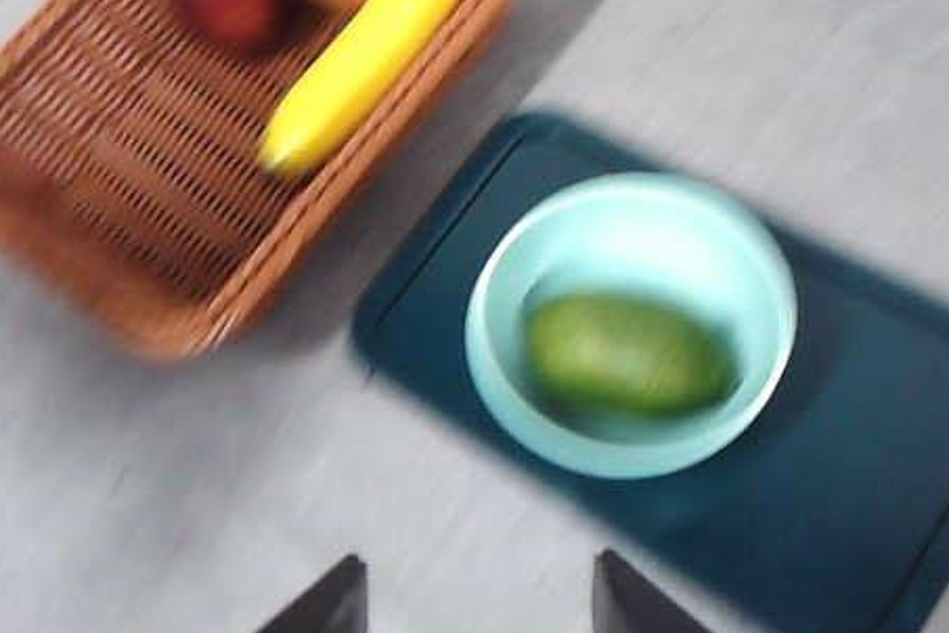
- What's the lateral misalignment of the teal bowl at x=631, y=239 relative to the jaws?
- 6.4 centimetres right
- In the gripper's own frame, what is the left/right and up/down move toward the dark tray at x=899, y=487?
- 16.7 centimetres right; 11.2 centimetres down
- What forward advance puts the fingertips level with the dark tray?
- 22.7 centimetres
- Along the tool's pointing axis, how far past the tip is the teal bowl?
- 27.5 centimetres
